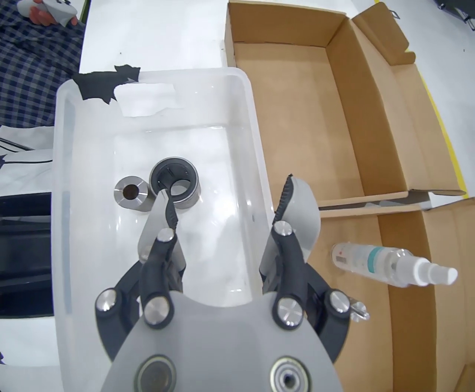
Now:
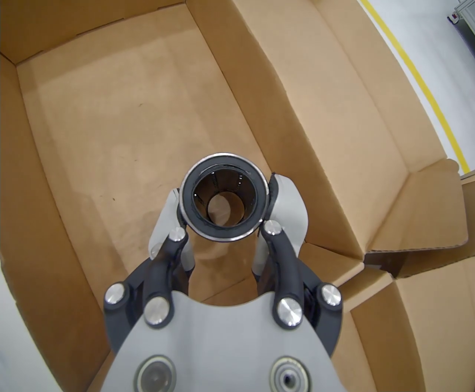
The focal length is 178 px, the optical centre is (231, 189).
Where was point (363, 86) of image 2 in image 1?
[412, 127]
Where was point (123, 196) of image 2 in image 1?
[273, 131]
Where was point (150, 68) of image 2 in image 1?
[300, 74]
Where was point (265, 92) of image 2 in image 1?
[368, 103]
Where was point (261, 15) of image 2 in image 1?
[375, 68]
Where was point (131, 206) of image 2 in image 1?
[275, 138]
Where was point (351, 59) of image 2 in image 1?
[408, 110]
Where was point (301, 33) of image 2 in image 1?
[388, 84]
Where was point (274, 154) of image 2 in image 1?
[360, 138]
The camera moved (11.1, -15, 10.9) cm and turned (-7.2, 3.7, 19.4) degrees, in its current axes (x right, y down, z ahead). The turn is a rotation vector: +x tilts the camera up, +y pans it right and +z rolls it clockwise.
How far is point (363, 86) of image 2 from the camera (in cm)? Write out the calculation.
In image 1: (412, 127)
Lens distortion: too large to triangulate
Depth ≈ 23.4 cm
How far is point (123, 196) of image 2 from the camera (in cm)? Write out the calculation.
In image 1: (273, 131)
Lens distortion: small
Without the rotation = (273, 131) rotated by (7.2, -3.7, -19.4) degrees = (237, 97)
Parallax in x = 237 − 123 = 114 px
Pixels from centre = 237 − 231 = 6 px
Depth = (focal length × move right − pixels from centre × move ahead) ÷ parallax = (178 × 11.1 − 6 × 10.9) ÷ 114 = (1975.8 − 65.4) ÷ 114 = 1910.4 ÷ 114 = 16.8 cm
